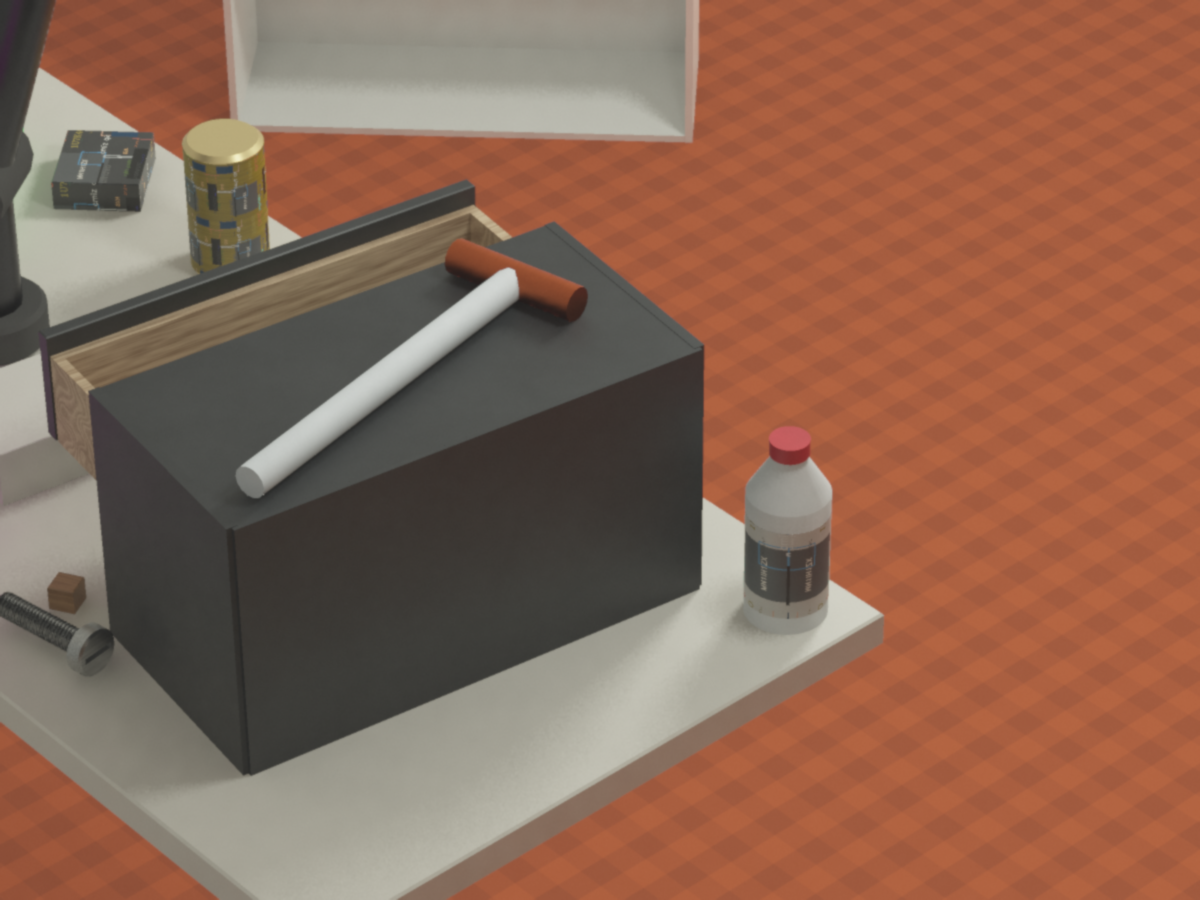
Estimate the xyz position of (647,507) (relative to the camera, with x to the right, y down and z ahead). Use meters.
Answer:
(0.034, 0.042, 3.158)

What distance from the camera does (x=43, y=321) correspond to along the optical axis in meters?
3.485

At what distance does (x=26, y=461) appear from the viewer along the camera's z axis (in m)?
3.314

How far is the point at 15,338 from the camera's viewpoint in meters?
3.464

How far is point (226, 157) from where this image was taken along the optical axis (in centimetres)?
350.1

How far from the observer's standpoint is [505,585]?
3.114 m

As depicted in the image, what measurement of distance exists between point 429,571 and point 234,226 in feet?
1.874

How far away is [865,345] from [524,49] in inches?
29.57

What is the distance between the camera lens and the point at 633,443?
10.224ft

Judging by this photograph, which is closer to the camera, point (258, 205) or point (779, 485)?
point (779, 485)

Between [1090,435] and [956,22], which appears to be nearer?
[1090,435]

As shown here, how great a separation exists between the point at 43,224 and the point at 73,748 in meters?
0.691

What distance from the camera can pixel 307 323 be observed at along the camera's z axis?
313.8 centimetres

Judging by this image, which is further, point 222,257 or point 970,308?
point 970,308

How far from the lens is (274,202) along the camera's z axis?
514.3cm

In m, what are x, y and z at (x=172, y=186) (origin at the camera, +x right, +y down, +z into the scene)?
(-0.363, -0.224, 3.692)

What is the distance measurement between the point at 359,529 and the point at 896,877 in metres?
1.297
